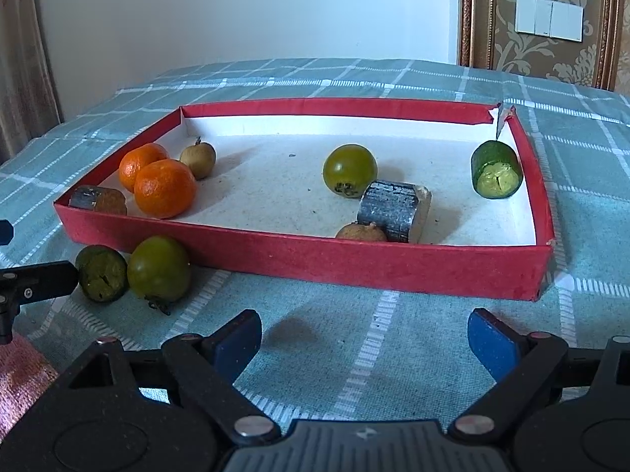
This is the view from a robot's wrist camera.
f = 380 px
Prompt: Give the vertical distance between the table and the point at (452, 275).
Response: ~0.7 inches

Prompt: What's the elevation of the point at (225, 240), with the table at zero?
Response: ~1.0 inches

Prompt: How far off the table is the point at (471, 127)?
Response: ~0.6 inches

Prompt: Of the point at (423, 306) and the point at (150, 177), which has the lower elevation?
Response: The point at (423, 306)

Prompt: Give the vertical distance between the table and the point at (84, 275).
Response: ~0.7 inches

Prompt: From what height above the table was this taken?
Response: ~5.3 inches

